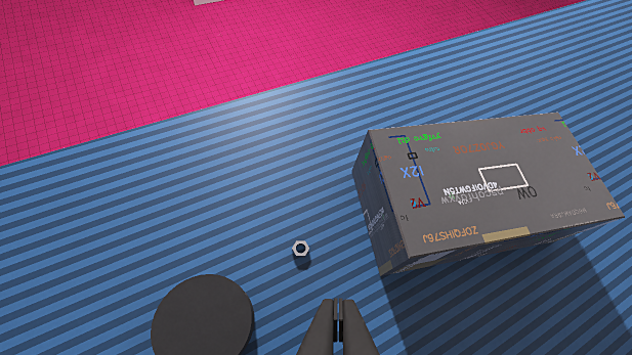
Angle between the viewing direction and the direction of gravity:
29 deg
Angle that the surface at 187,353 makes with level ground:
0 deg
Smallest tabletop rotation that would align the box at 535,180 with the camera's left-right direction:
11 deg
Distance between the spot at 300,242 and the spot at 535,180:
5.7 inches
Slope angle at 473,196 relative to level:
0 deg
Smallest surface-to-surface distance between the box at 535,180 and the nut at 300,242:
1.6 inches
